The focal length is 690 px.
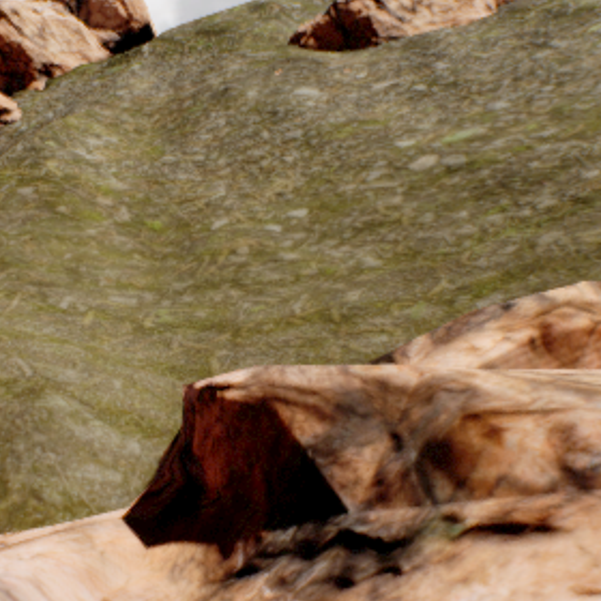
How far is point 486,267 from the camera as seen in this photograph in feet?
68.5

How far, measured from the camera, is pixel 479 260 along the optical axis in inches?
843

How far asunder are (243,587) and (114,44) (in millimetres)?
77893

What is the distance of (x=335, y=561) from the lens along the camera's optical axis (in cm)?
836

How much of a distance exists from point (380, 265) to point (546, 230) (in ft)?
15.9

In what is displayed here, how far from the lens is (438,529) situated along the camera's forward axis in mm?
8363

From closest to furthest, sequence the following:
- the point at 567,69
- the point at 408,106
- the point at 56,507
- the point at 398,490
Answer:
the point at 398,490 → the point at 56,507 → the point at 567,69 → the point at 408,106

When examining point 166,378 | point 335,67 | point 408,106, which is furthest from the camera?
point 335,67

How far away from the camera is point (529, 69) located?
37.1m

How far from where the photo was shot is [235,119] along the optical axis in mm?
44666

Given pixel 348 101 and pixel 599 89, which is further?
pixel 348 101

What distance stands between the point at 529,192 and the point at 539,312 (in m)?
12.5

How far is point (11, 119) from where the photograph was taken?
6329 cm

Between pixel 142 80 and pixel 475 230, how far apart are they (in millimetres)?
48505

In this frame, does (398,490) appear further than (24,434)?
No

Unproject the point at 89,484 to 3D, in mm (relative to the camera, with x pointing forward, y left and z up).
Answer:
(13506, 4343, -3746)

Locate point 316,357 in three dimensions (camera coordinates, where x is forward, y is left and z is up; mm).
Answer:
(18445, -305, -1483)

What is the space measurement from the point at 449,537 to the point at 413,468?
1260mm

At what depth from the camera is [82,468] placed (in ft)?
45.4

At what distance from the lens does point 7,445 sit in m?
14.1

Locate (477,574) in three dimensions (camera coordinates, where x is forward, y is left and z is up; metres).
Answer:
(7.41, -1.72, -2.77)

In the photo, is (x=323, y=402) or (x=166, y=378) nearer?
(x=323, y=402)

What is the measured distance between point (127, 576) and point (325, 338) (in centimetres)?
1012
